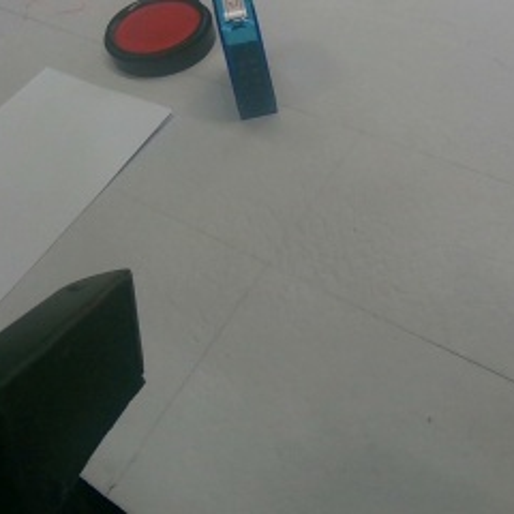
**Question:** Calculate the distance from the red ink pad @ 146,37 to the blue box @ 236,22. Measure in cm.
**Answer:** 10.0

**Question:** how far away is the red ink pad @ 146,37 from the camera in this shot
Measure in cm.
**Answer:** 28.9

